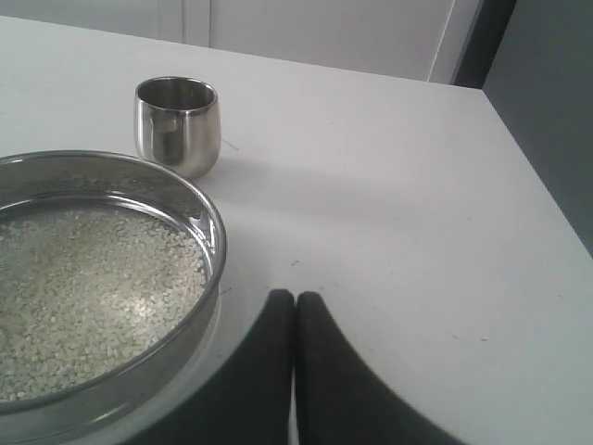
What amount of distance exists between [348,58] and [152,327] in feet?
3.15

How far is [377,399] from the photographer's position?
71mm

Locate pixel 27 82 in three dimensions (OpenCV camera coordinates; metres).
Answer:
(-0.317, -0.144, 0.546)

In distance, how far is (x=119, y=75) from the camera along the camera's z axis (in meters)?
0.60

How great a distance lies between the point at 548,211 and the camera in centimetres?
47.0

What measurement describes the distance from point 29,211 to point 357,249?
0.26 metres

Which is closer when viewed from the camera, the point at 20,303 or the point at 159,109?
the point at 20,303

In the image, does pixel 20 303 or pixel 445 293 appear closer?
pixel 20 303

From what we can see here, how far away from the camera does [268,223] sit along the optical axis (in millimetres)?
394

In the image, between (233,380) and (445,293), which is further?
(445,293)

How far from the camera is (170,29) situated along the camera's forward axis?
117.6 centimetres

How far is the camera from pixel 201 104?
1.393 ft

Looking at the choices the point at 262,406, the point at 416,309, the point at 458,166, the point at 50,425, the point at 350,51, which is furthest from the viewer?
the point at 350,51

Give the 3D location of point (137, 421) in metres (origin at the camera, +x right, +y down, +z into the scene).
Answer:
(-0.084, 0.116, 0.246)

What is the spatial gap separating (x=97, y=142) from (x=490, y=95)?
86.5 cm

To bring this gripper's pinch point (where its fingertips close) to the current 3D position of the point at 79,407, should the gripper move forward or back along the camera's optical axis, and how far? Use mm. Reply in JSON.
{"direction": "forward", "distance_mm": 93}

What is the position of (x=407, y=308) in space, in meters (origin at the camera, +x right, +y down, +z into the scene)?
(0.083, 0.077, 0.338)

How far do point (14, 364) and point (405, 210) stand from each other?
329 millimetres

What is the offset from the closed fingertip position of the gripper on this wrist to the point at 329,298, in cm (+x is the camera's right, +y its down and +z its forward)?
(2.6, 3.8, 21.4)

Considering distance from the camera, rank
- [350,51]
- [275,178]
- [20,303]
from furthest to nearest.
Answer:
[350,51], [275,178], [20,303]

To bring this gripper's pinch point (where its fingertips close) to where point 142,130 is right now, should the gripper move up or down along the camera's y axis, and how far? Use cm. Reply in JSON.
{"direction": "up", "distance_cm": 9.3}

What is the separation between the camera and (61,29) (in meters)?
0.70

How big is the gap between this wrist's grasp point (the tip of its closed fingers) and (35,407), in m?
0.15

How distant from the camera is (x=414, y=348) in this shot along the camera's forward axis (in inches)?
12.19

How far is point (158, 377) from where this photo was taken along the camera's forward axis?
248 mm

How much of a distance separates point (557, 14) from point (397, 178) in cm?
67.8

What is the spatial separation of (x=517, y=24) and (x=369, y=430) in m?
1.06
